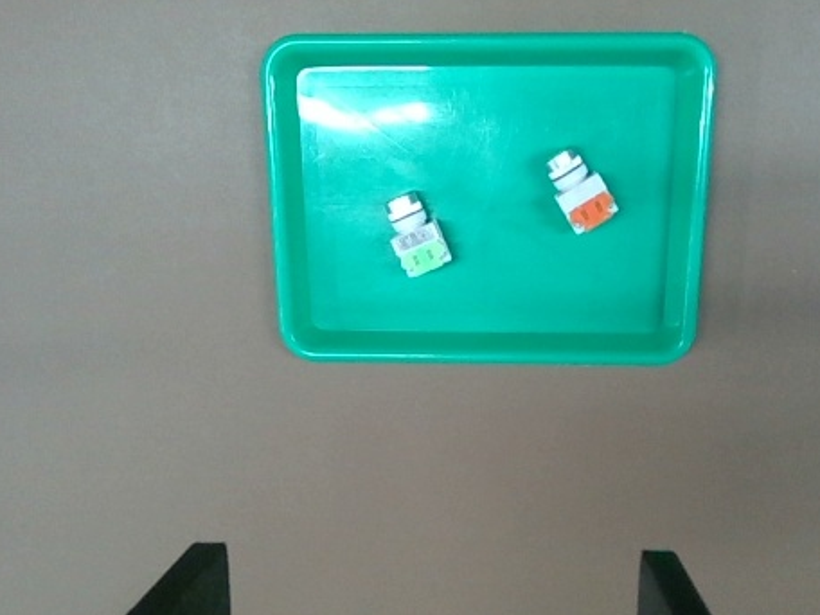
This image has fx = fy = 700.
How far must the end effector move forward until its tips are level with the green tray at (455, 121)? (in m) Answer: 0.400m
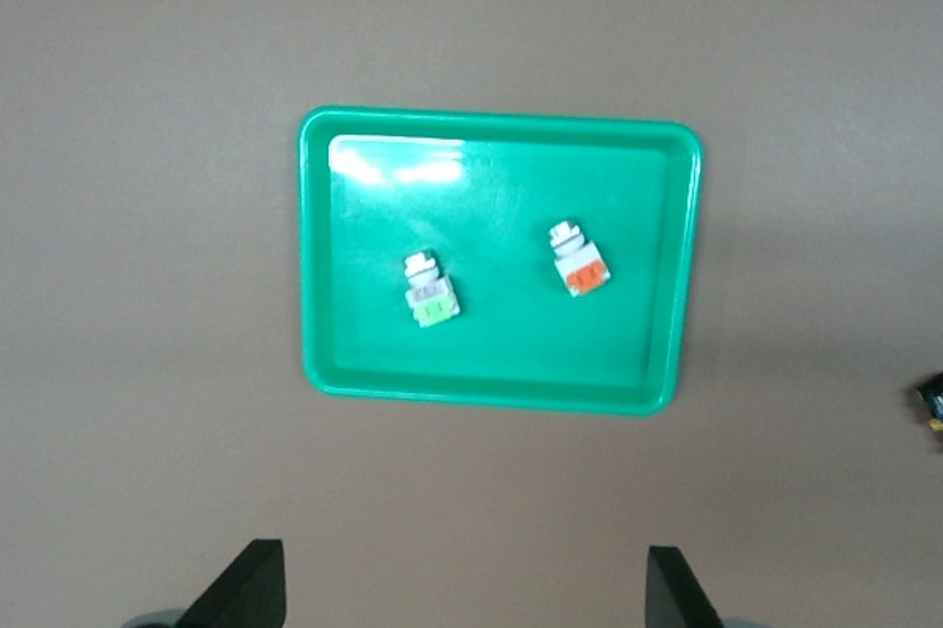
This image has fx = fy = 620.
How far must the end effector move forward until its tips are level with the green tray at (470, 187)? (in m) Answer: 0.391m
